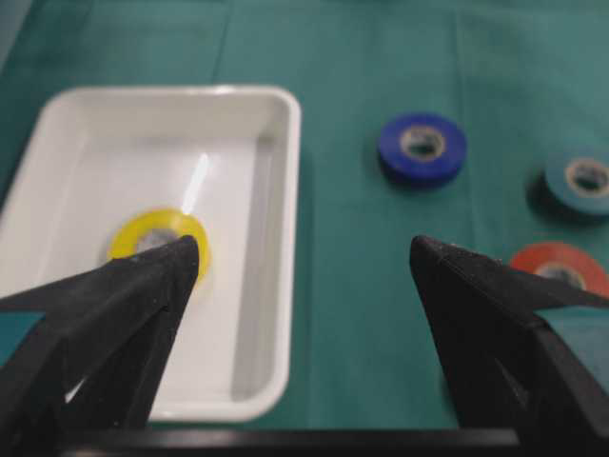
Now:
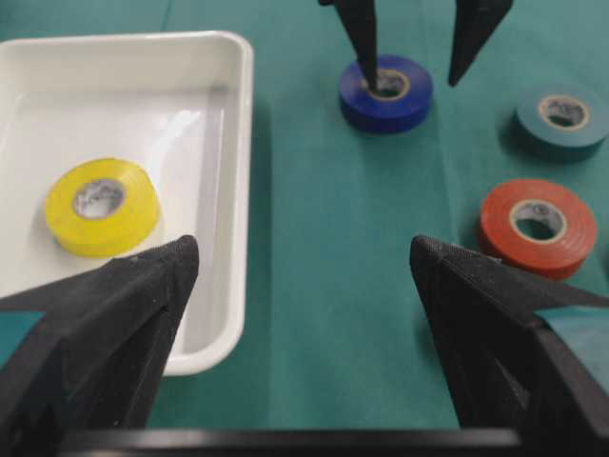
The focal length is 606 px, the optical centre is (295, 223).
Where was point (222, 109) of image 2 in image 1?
[268, 161]
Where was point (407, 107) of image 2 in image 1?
[442, 166]
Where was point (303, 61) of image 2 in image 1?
[344, 115]
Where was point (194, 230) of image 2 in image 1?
[241, 277]
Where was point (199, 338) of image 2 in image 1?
[245, 384]
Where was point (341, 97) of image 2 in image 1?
[380, 154]
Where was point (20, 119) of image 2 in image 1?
[83, 163]
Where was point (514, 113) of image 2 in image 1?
[542, 175]
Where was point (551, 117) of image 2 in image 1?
[577, 182]
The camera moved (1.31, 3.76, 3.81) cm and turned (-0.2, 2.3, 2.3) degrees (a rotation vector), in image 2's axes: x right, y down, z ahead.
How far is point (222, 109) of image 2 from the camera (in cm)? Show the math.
Match in image 1: (268, 161)
Lens distortion: small
Without the rotation = (268, 161) rotated by (0.2, -2.3, -2.3) degrees = (241, 160)
Parallax in y = 160 - 109 = 51 px
Pixels from centre = 160 - 223 = -63 px
Depth = (focal length * move down - pixels from centre * move ahead) / parallax = (606 * 3.76 - (-63) * 3.81) / 51 = (2278.56 - (-240.03)) / 51 = 2518.59 / 51 = 49.4 cm
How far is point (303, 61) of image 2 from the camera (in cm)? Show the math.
Match in image 1: (344, 115)
Lens distortion: small
Without the rotation = (344, 115) rotated by (0.2, -2.3, -2.3) degrees = (315, 112)
Parallax in y = 112 - 61 = 51 px
Pixels from centre = 112 - 223 = -111 px
Depth = (focal length * move down - pixels from centre * move ahead) / parallax = (606 * 3.76 - (-111) * 3.81) / 51 = (2278.56 - (-422.91)) / 51 = 2701.47 / 51 = 53.0 cm
